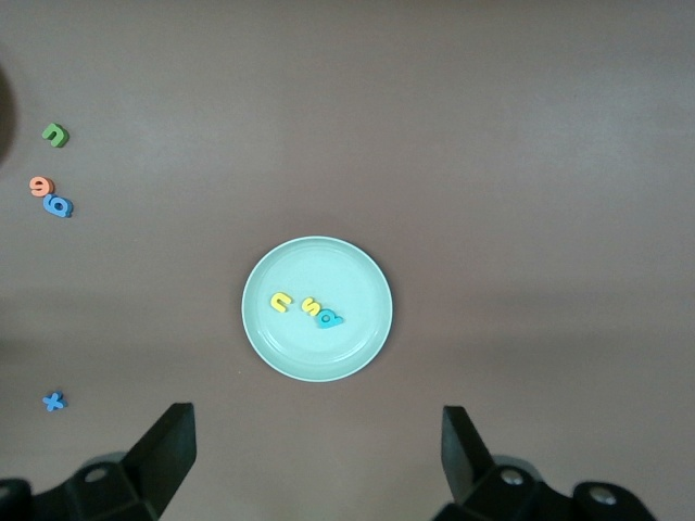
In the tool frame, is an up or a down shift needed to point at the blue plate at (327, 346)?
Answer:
Down.
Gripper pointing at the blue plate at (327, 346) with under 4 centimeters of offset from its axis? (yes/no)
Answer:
No.
